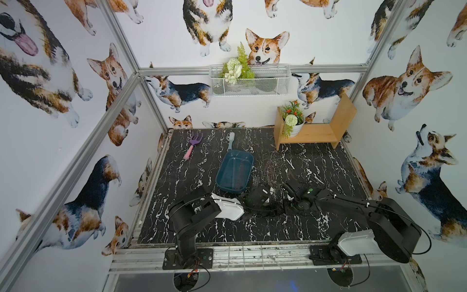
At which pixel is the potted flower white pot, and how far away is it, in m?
(293, 117), 0.961 m
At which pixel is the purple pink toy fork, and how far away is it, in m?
(193, 141), 1.175 m
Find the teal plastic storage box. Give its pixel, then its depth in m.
(235, 169), 1.029 m
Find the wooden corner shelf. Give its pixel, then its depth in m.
(344, 112), 0.958 m
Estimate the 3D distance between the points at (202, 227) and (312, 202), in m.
0.370
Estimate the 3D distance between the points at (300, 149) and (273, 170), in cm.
23.6
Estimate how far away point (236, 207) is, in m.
0.623
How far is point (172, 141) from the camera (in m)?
1.177
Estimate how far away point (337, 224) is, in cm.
84.4
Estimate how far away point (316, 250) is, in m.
0.764
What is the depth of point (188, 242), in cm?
56.7
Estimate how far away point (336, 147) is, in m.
1.122
